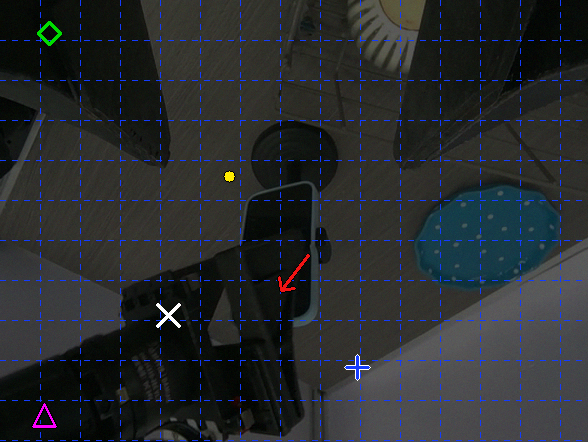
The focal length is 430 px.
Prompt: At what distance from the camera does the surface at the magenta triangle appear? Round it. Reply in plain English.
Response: The surface at the magenta triangle sits about 18 centimetres away.

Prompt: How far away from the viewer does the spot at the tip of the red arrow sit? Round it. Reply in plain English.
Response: Its depth is about 27 centimetres.

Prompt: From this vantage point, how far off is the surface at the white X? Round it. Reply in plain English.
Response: Roughly 24 centimetres from the viewpoint.

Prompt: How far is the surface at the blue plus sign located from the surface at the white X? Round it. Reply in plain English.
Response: It comes to 71 centimetres.

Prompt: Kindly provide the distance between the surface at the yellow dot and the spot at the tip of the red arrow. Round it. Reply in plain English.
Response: Straight line: 34 centimetres.

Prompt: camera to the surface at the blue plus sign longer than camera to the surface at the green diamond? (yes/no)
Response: Yes.

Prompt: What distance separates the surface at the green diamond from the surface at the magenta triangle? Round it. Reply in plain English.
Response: Looks like 17 centimetres.

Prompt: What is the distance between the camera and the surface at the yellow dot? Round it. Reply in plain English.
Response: Somewhere near 58 centimetres.

